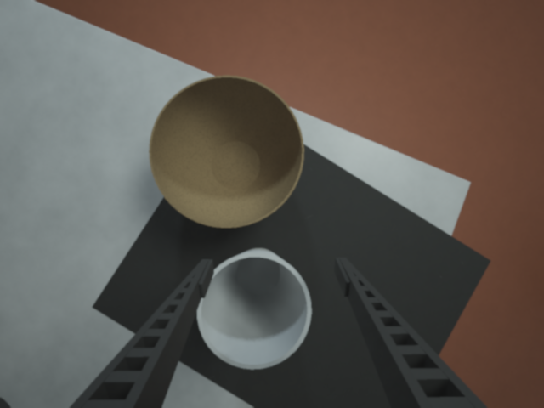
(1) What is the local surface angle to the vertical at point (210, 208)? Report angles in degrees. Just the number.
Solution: 35
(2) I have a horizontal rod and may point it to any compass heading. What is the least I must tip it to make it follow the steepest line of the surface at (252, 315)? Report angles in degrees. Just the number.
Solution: 84
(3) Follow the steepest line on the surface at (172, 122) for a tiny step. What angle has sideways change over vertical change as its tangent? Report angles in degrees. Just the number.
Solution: 13
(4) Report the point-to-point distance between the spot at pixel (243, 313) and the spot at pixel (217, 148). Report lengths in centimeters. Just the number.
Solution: 18.3
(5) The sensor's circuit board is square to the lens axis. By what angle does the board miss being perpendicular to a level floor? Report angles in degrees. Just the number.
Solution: 87
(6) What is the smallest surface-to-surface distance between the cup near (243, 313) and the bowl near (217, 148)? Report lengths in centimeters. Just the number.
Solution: 2.3
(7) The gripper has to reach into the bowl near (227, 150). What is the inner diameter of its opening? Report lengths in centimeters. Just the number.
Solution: 13.7
